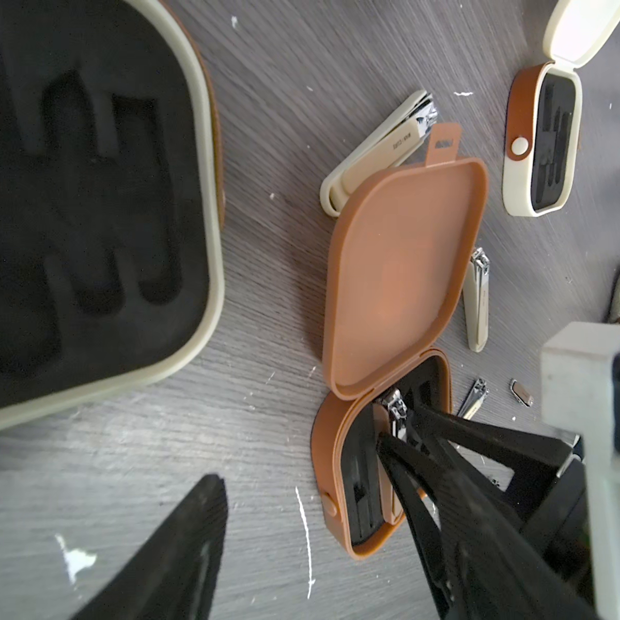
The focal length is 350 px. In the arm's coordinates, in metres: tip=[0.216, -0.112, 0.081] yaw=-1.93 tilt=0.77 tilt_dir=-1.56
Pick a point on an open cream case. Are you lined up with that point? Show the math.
Open cream case: at (8, 215)
Going straight down, the gripper lands at: (214, 401)
Gap right in the picture ≈ -0.054 m
Gap up in the picture ≈ 0.070 m
Picture right, in the arm's axes = (cos(yaw), sin(yaw)) = (cos(-1.93), sin(-1.93)) = (-0.352, -0.936)
Picture up, in the arm's axes = (-sin(yaw), cos(yaw)) = (0.936, -0.352)
Move = gap right * picture right + gap up * picture up = -0.054 * (-0.352, -0.936) + 0.070 * (0.936, -0.352) = (0.085, 0.026) m
Goal = tip + move = (0.216, -0.112) + (0.085, 0.026) = (0.301, -0.086) m
Length of the move = sqrt(0.085^2 + 0.026^2) = 0.089 m
Lined up (within 0.02 m)? 0.089 >= 0.02, so no
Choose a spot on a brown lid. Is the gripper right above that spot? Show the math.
Brown lid: at (401, 269)
Going straight down, the gripper lands at: (214, 401)
Gap right in the picture ≈ 0.083 m
Gap up in the picture ≈ 0.047 m
Picture right, in the arm's axes = (cos(yaw), sin(yaw)) = (cos(-1.93), sin(-1.93)) = (-0.352, -0.936)
Picture up, in the arm's axes = (-sin(yaw), cos(yaw)) = (0.936, -0.352)
Move = gap right * picture right + gap up * picture up = 0.083 * (-0.352, -0.936) + 0.047 * (0.936, -0.352) = (0.015, -0.094) m
Goal = tip + move = (0.216, -0.112) + (0.015, -0.094) = (0.231, -0.206) m
Length of the move = sqrt(0.015^2 + (-0.094)^2) = 0.095 m
Lined up (within 0.02 m)? 0.095 >= 0.02, so no
